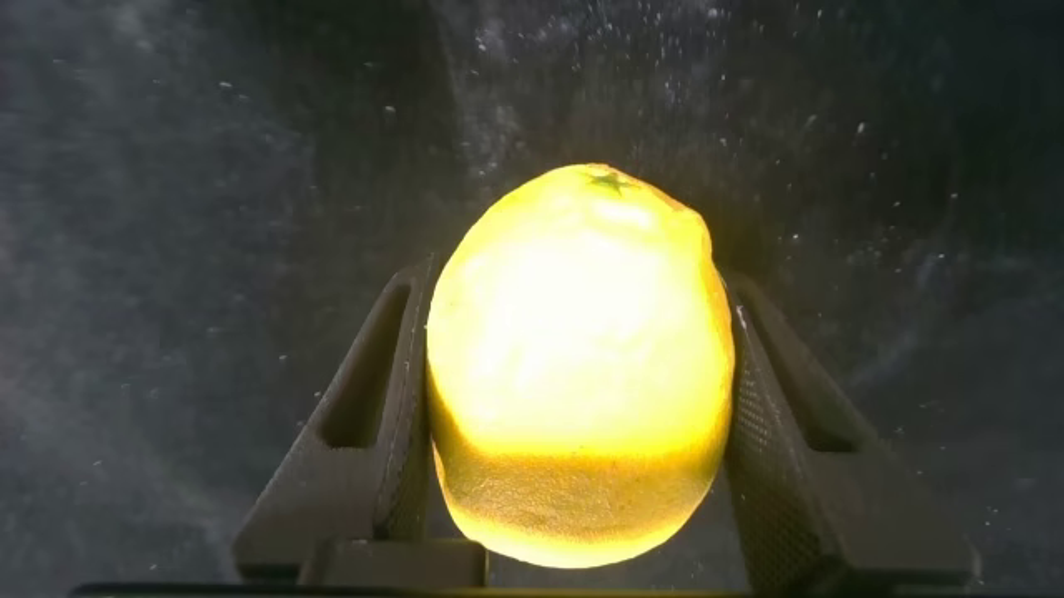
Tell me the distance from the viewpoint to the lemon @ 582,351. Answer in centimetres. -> Approximately 9.3 cm
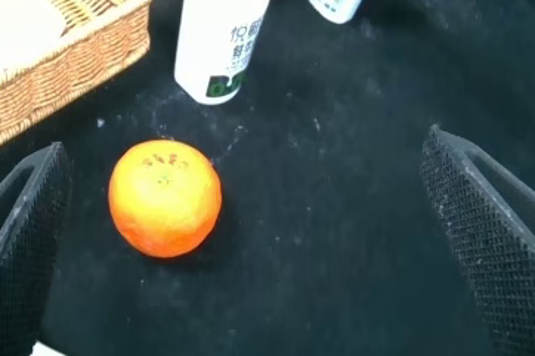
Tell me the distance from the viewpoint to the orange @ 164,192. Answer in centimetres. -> Approximately 28.0 cm
